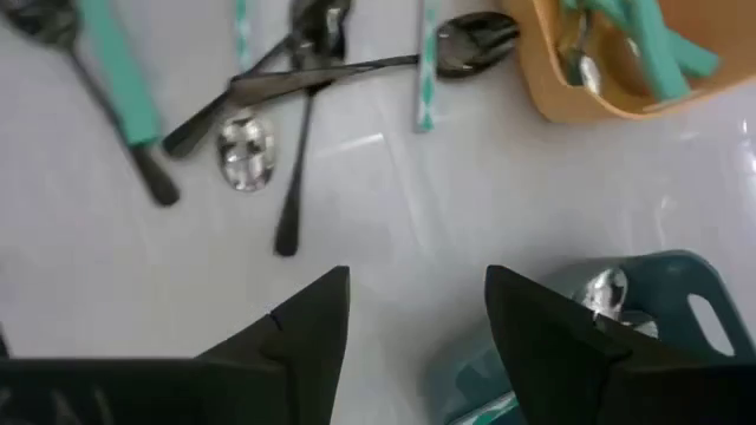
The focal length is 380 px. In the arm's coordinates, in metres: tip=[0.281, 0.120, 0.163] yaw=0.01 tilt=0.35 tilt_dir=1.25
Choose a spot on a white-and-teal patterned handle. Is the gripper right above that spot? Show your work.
White-and-teal patterned handle: pixel (427, 86)
Going straight down, the gripper lands at: (367, 232)
Offset right in the image: about 0.042 m
Offset up in the image: about 0.104 m
Image right, in the arm's axes = (cos(yaw), sin(yaw)) = (cos(0.01), sin(0.01)) = (1.000, 0.010)
Image up, in the arm's axes = (-sin(yaw), cos(yaw)) = (-0.010, 1.000)
Move = offset right * image right + offset up * image up = 0.042 * (1.000, 0.010) + 0.104 * (-0.010, 1.000) = (0.041, 0.104) m
New position = tip + move = (0.281, 0.120) + (0.041, 0.104) = (0.322, 0.224) m
Distance to move = sqrt(0.041^2 + 0.104^2) = 0.112 m
Lined up (within 0.02 m)? 0.112 >= 0.02, so no
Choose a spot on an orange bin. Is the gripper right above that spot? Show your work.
Orange bin: pixel (712, 23)
Going straight down, the gripper lands at: (367, 232)
Offset right in the image: about 0.237 m
Offset up in the image: about 0.147 m
Image right, in the arm's axes = (cos(yaw), sin(yaw)) = (cos(0.01), sin(0.01)) = (1.000, 0.010)
Image up, in the arm's axes = (-sin(yaw), cos(yaw)) = (-0.010, 1.000)
Move = offset right * image right + offset up * image up = 0.237 * (1.000, 0.010) + 0.147 * (-0.010, 1.000) = (0.236, 0.149) m
New position = tip + move = (0.281, 0.120) + (0.236, 0.149) = (0.517, 0.269) m
Distance to move = sqrt(0.236^2 + 0.149^2) = 0.279 m
Lined up (within 0.02 m)? 0.279 >= 0.02, so no
